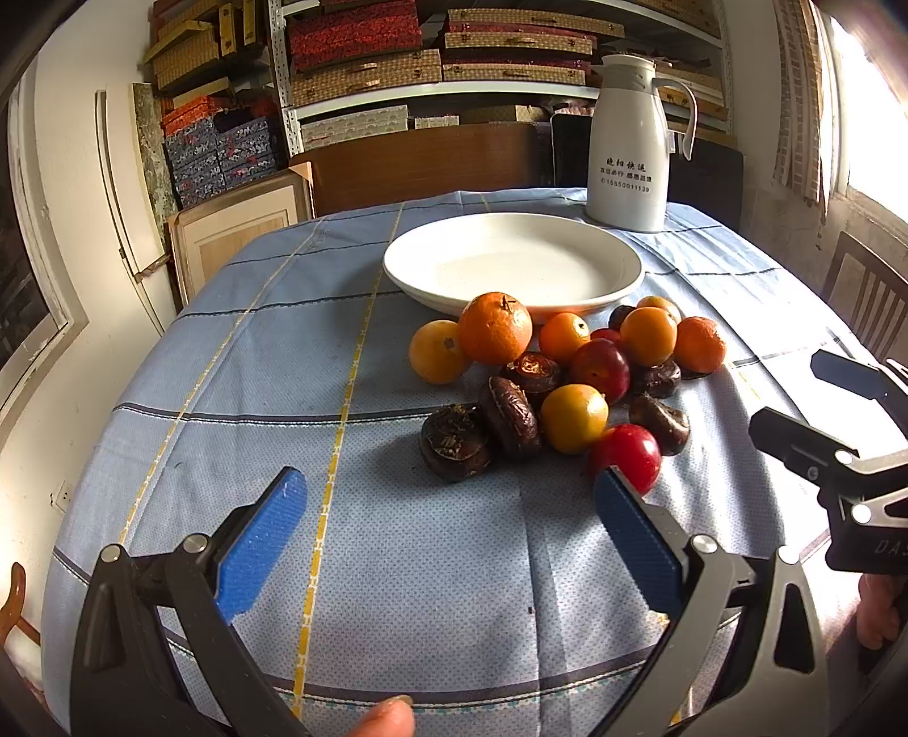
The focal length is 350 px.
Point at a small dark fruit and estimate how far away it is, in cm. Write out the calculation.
Position in the image: (455, 449)
Endpoints: (440, 409), (469, 477)
Span in pixels = sqrt((469 - 440)^2 + (477 - 409)^2) = 74 px
Real span ≈ 3.8 cm
Distance from the camera = focal length * real span / span in pixels = 350 * 3.8 / 74 = 18.0 cm
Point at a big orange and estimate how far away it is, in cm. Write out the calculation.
Position in the image: (496, 326)
Endpoints: (460, 315), (529, 342)
Span in pixels = sqrt((529 - 460)^2 + (342 - 315)^2) = 74 px
Real span ≈ 4.4 cm
Distance from the camera = focal length * real span / span in pixels = 350 * 4.4 / 74 = 20.8 cm
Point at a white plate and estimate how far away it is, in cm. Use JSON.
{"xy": [559, 265], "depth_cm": 35.0}
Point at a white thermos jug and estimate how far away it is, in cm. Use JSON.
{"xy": [631, 147], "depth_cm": 38.3}
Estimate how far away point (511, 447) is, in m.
0.167
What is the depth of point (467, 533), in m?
0.154
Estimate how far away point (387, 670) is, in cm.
10.3
